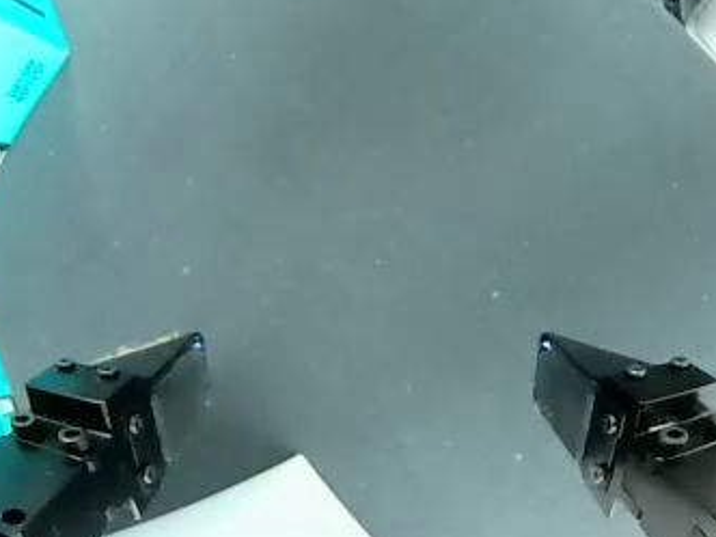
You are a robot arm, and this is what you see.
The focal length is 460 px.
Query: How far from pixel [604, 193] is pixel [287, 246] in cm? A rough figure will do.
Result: 20 centimetres.
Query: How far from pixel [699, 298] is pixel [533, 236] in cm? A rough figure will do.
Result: 12 centimetres.
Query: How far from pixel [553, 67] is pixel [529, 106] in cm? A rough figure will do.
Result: 3 centimetres.
